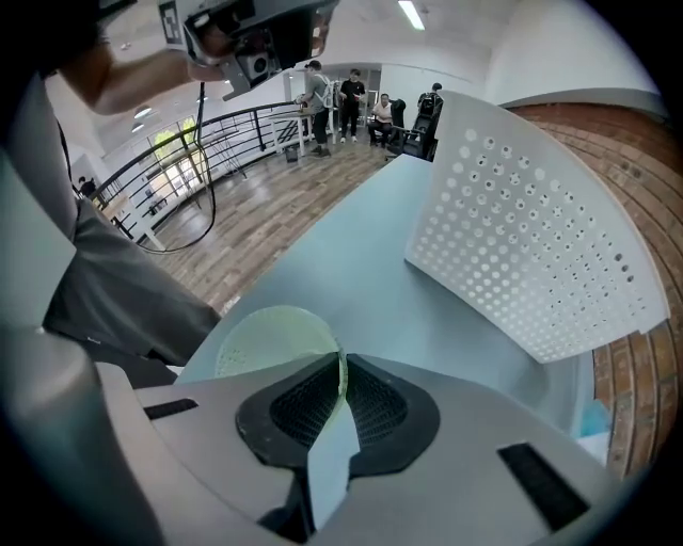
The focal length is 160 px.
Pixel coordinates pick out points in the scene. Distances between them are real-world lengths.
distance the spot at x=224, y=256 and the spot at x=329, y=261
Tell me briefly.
Just about 1391 mm.
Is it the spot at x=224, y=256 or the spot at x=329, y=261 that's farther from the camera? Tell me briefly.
The spot at x=224, y=256 is more distant.
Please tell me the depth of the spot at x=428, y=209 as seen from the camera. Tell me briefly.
It's 161 mm away.
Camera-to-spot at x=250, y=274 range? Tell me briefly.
Maybe 1112 mm.
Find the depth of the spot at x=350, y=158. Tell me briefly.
I'd estimate 2487 mm.
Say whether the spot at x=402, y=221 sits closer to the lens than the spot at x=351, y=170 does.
Yes
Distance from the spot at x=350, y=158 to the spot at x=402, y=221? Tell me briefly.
Looks like 2931 mm.
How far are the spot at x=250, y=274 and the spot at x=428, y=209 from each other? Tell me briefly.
I'd say 1240 mm.
